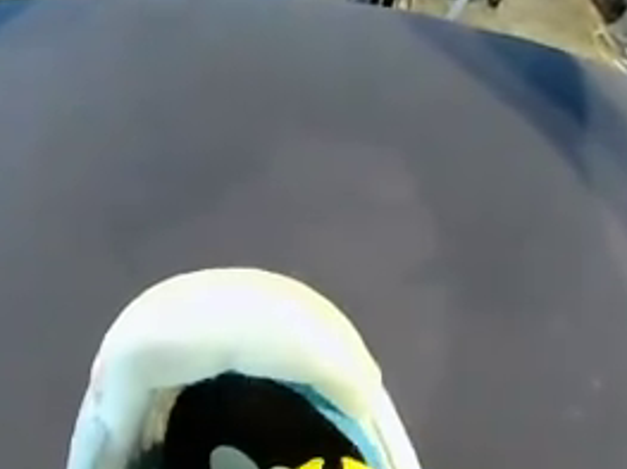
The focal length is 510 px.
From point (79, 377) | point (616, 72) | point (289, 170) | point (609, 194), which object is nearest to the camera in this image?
point (79, 377)

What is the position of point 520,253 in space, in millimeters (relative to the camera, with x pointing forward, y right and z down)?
(246, 107, 9)

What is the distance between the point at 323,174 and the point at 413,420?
0.126 meters

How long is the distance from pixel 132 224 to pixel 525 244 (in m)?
0.197

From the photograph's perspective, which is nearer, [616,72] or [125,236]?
[125,236]

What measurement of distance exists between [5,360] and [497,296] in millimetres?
224

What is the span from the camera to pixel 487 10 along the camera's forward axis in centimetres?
192.3

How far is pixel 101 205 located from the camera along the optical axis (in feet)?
0.727

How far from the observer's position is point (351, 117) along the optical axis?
10.90 inches

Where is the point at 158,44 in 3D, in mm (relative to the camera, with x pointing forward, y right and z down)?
(288, -96, -119)

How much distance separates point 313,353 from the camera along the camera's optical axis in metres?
0.086

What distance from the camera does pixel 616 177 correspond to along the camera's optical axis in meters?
0.297

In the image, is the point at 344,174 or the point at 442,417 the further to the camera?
the point at 344,174

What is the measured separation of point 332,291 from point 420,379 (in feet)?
0.176

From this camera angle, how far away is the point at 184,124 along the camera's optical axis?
0.255 meters

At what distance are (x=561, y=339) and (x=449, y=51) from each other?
214mm

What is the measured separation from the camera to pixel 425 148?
0.898ft

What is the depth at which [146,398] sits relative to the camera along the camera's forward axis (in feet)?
0.306

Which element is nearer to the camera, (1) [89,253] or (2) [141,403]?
(2) [141,403]

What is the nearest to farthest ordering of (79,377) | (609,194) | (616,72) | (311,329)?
1. (311,329)
2. (79,377)
3. (609,194)
4. (616,72)

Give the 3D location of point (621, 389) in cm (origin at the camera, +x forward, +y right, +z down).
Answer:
(21.3, 15.6, 7.7)

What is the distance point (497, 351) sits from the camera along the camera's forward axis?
0.214 meters

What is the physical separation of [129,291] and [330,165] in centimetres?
11.7
